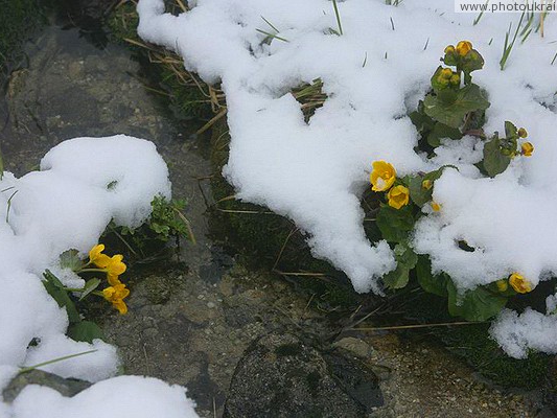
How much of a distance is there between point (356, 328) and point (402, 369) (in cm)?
26

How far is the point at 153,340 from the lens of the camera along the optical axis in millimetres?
2782

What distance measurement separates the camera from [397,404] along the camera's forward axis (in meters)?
2.67

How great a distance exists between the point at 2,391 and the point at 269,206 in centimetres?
126

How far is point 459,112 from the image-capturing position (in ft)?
8.69

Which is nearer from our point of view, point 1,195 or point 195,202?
point 1,195

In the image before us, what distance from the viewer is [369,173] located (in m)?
2.77

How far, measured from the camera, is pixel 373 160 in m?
2.76

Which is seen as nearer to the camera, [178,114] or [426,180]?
[426,180]

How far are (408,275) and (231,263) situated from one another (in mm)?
849

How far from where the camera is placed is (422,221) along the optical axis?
8.68ft

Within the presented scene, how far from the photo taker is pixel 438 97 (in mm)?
2688

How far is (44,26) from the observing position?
3.79 meters

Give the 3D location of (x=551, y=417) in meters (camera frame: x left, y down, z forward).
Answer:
(-1.11, 0.85, 2.65)

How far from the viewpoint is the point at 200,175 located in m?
3.28

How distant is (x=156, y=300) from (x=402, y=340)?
1.09 meters

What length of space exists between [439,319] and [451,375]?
0.78ft

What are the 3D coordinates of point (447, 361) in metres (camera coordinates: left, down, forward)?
(-0.72, 0.65, 2.78)

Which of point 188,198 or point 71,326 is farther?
point 188,198

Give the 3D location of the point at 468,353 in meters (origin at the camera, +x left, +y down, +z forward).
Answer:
(-0.80, 0.61, 2.75)

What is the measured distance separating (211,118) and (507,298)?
67.7 inches
